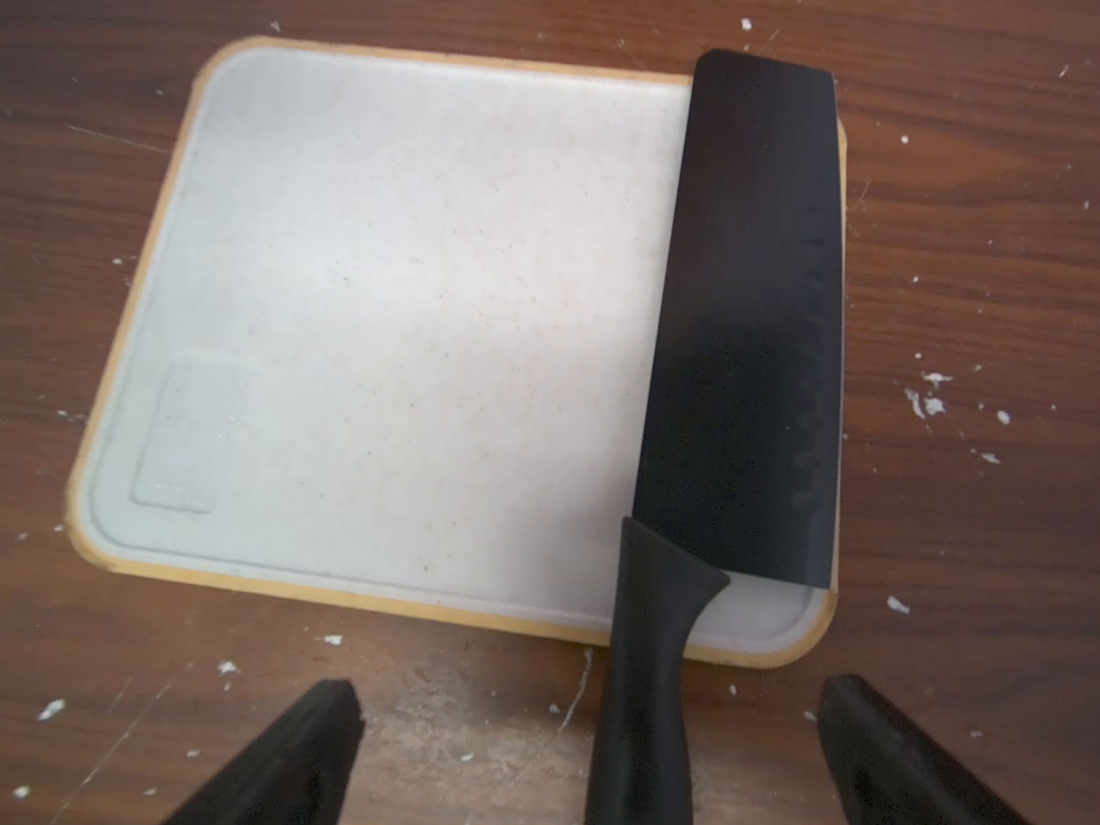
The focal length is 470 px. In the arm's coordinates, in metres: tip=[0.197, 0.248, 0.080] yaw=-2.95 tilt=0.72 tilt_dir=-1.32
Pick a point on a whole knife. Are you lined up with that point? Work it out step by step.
Whole knife: at (749, 324)
Going straight down, the gripper lands at: (576, 635)
Offset right in the image ≈ 0.064 m
Offset up in the image ≈ 0.102 m
Image right, in the arm's axes = (cos(yaw), sin(yaw)) = (cos(-2.95), sin(-2.95)) = (-0.982, -0.190)
Image up, in the arm's axes = (-sin(yaw), cos(yaw)) = (0.190, -0.982)
Move = offset right · image right + offset up · image up = 0.064 · (-0.982, -0.190) + 0.102 · (0.190, -0.982) = (-0.043, -0.112) m
Goal = tip + move = (0.197, 0.248) + (-0.043, -0.112) = (0.154, 0.136) m
Distance to move = √((-0.043)² + (-0.112)²) = 0.120 m
Lined up (within 0.02 m)? 0.120 ≥ 0.02, so no
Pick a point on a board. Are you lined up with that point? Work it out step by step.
Board: at (389, 324)
Going straight down, the gripper lands at: (576, 635)
Offset right in the image ≈ -0.072 m
Offset up in the image ≈ 0.104 m
Image right, in the arm's axes = (cos(yaw), sin(yaw)) = (cos(-2.95), sin(-2.95)) = (-0.982, -0.190)
Image up, in the arm's axes = (-sin(yaw), cos(yaw)) = (0.190, -0.982)
Move = offset right · image right + offset up · image up = -0.072 · (-0.982, -0.190) + 0.104 · (0.190, -0.982) = (0.090, -0.088) m
Goal = tip + move = (0.197, 0.248) + (0.090, -0.088) = (0.287, 0.160) m
Distance to move = √(0.090² + (-0.088)²) = 0.126 m
Lined up (within 0.02 m)? 0.126 ≥ 0.02, so no
